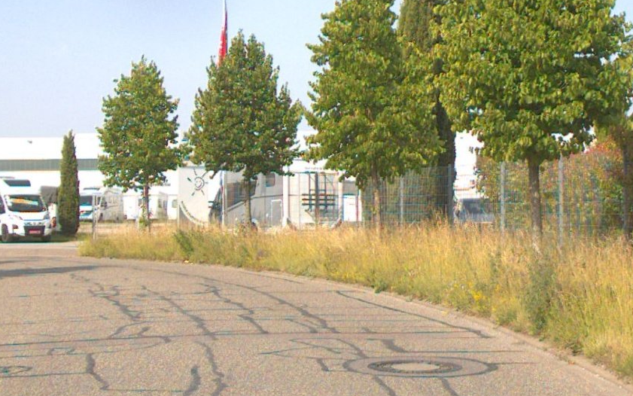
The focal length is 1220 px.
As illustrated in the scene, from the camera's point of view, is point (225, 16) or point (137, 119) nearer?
point (137, 119)

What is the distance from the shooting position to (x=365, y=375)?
10367 millimetres

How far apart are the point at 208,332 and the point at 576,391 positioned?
5249mm

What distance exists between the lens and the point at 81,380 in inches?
407

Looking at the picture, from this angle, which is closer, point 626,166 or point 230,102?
point 626,166

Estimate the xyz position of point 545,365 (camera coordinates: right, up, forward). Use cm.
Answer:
(205, -144, 1084)

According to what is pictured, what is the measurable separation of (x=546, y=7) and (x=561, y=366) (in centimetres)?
580

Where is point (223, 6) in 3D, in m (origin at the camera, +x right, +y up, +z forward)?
(-3.03, 5.97, 39.84)

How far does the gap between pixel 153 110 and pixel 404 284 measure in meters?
19.9

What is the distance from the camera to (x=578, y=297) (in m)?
12.3

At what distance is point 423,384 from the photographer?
32.4ft

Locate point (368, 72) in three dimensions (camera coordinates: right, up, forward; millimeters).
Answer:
(1017, 2348, 23789)

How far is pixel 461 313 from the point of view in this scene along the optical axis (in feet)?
50.9

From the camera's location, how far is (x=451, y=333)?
13.6 metres

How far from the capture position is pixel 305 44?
2420 centimetres

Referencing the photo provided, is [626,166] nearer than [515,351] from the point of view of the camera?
No

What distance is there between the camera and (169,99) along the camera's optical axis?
124 feet

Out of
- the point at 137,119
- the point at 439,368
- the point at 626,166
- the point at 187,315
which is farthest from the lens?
the point at 137,119

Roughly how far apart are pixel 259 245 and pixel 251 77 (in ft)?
16.1

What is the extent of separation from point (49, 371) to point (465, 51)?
714 cm

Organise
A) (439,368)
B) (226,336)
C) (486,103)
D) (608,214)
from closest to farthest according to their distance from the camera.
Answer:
(439,368)
(226,336)
(486,103)
(608,214)

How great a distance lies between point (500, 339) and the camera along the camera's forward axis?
13057 mm

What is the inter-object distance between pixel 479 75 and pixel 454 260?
13.9ft
